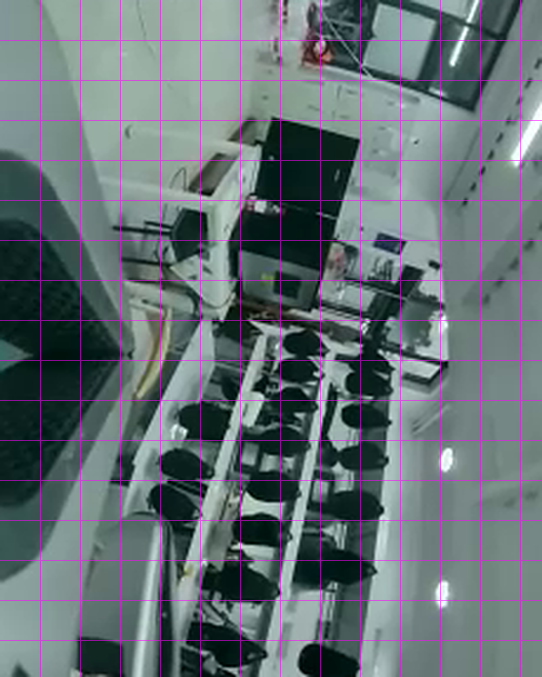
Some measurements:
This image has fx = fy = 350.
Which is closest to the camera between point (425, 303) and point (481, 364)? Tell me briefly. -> Point (481, 364), I think.
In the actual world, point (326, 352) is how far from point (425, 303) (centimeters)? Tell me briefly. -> roughly 473 cm
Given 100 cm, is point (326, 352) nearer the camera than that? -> No.
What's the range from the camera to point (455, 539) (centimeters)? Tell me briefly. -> Maybe 209 cm.
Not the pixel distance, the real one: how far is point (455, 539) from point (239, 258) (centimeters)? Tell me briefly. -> About 232 cm.
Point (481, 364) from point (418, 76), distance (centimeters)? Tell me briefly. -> Close to 336 cm.
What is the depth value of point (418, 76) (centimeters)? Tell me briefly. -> Somewhere near 341 cm.
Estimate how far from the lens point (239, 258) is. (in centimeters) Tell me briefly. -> Somewhere near 168 cm.
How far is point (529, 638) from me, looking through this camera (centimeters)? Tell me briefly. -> Roughly 131 cm from the viewpoint.
